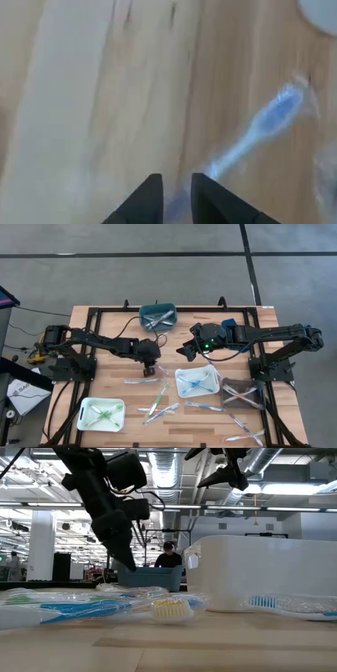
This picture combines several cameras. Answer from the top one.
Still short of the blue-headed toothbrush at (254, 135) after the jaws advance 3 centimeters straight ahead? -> yes
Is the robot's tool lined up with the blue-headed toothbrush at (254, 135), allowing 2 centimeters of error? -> no
